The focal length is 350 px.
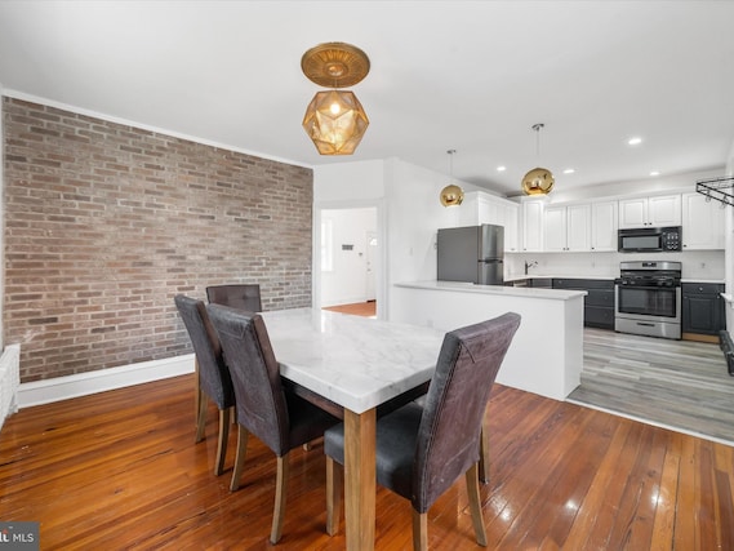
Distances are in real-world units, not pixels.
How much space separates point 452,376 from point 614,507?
1362 mm

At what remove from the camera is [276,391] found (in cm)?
146

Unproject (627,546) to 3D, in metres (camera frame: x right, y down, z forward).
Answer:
(1.09, 1.13, 1.48)

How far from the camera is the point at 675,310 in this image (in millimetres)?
4999

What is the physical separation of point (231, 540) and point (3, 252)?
2830 millimetres

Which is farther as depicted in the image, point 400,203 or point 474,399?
point 400,203

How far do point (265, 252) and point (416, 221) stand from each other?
2053 millimetres

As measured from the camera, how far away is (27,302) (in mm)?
2794

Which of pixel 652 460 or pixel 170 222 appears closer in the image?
pixel 652 460

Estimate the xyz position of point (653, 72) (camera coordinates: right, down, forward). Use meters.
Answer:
(2.00, -1.42, 2.48)

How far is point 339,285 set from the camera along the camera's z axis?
8702 millimetres

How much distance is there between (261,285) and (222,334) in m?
2.77

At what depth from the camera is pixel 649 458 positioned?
6.92 ft

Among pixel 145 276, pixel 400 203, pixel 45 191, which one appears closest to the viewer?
pixel 45 191

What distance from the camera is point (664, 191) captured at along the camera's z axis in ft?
17.1

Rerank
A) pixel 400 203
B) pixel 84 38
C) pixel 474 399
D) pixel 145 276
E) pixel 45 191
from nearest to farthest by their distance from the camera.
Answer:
pixel 474 399, pixel 84 38, pixel 45 191, pixel 145 276, pixel 400 203

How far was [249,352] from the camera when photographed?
4.67 feet

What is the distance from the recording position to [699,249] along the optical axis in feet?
16.7

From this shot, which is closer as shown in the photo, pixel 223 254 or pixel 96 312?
pixel 96 312

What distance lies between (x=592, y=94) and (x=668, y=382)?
2.71 meters

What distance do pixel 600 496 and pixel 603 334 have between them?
4.30 meters

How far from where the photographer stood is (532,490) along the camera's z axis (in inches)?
72.0

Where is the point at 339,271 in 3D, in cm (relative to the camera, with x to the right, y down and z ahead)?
(-68, -10, 870)
